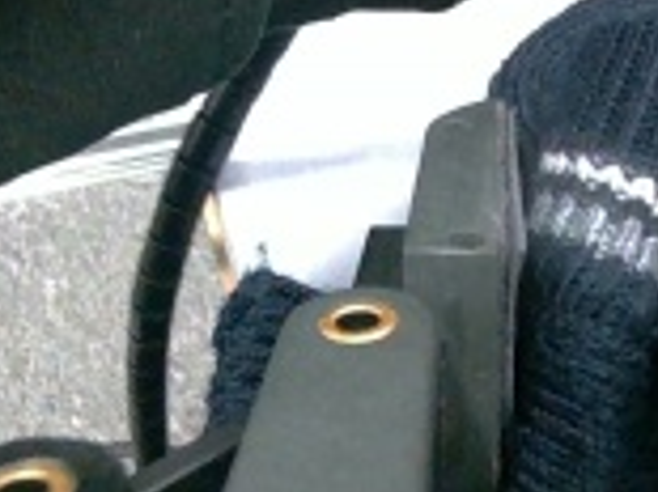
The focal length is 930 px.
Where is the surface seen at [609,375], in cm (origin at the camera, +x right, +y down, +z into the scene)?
(2.7, 1.2, 8.6)

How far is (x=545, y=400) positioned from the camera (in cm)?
8.8

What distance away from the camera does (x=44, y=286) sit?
3.324 ft

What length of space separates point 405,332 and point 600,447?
2.7cm

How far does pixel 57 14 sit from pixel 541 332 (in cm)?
6.5

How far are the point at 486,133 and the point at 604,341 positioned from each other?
0.027 meters

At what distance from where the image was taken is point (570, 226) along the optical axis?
0.091 m

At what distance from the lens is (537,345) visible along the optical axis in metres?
0.088

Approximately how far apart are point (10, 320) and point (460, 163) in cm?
95.4

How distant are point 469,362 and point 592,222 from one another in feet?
0.070

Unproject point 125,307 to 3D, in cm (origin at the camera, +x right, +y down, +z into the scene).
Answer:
(-19.6, 5.9, 99.0)

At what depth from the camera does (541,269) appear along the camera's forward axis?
9.0 centimetres

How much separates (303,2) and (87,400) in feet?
2.782

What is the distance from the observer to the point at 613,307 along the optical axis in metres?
0.086

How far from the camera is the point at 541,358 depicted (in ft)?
0.289

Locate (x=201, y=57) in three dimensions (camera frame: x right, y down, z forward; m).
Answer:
(-0.016, -0.024, 0.121)

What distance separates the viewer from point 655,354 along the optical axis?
8.8 cm

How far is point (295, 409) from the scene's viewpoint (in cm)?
6.5
